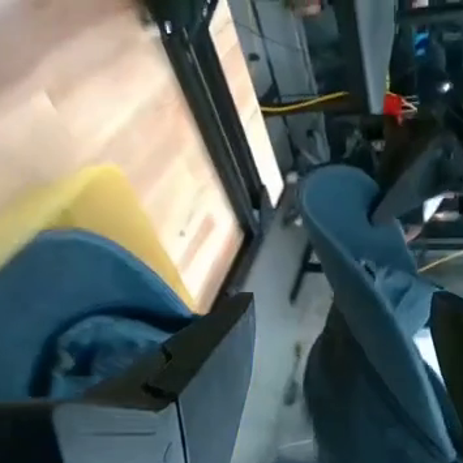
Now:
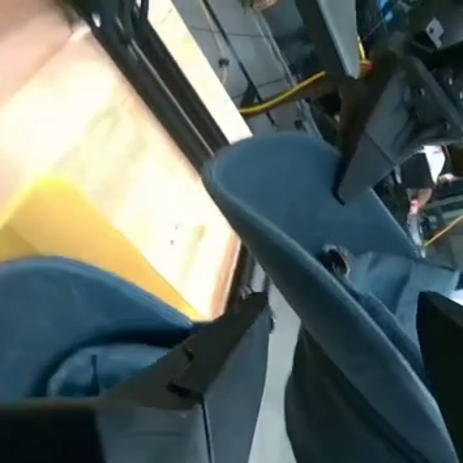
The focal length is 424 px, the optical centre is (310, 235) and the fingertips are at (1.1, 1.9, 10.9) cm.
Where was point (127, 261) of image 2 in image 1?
[146, 245]
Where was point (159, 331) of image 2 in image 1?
[159, 312]
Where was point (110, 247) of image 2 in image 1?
[135, 230]
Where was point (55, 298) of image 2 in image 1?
[84, 267]
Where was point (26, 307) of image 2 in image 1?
[60, 271]
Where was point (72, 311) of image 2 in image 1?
[95, 281]
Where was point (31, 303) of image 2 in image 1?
[65, 269]
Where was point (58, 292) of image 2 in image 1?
[88, 264]
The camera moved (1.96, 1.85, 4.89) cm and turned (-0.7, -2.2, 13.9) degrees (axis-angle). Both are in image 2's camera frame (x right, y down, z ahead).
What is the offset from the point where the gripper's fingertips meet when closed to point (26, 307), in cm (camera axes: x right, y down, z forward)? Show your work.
Same point in image 1: (60, 271)
Lens distortion: small
Without the rotation = (60, 271) rotated by (0.7, 2.2, -13.9) degrees = (97, 321)
Disparity in x = 97 − 26 = 71 px
Pixels from centre = 97 − 310 = -213 px
Depth = (focal length × move right − pixels from centre × move ahead) ÷ disparity = (424 × 1.96 − (-213) × 4.89) ÷ 71 = (831.04 − (-1041.57)) ÷ 71 = 1872.61 ÷ 71 = 26.4 cm
Right of the camera ≈ -17.9 cm
Down from the camera ≈ 4.5 cm
Offset = (right, down, depth) − fingertips = (-17.9, 4.5, 26.4) − (1.1, 1.9, 10.9) = (-19.0, 2.6, 15.5) cm
Between the fingers? no
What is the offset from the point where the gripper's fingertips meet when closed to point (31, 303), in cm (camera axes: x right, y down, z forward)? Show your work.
Same point in image 1: (65, 269)
Lens distortion: small
Without the rotation = (65, 269) rotated by (0.7, 2.2, -13.9) degrees = (101, 318)
Disparity in x = 101 − 31 = 70 px
Pixels from centre = 101 − 310 = -209 px
Depth = (focal length × move right − pixels from centre × move ahead) ÷ disparity = (424 × 1.96 − (-209) × 4.89) ÷ 70 = (831.04 − (-1022.01)) ÷ 70 = 1853.05 ÷ 70 = 26.5 cm
Right of the camera ≈ -17.7 cm
Down from the camera ≈ 4.3 cm
Offset = (right, down, depth) − fingertips = (-17.7, 4.3, 26.5) − (1.1, 1.9, 10.9) = (-18.8, 2.4, 15.6) cm
Between the fingers? no
